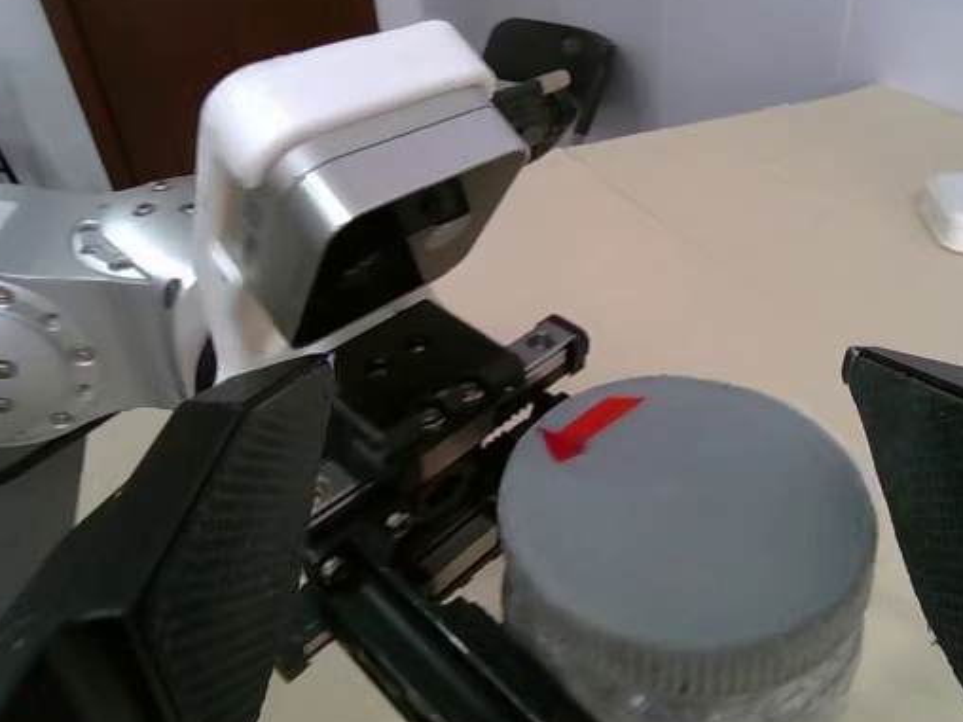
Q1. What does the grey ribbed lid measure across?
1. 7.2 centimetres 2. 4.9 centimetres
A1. 2

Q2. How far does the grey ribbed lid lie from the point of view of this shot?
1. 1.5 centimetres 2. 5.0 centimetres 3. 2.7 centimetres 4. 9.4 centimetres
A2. 4

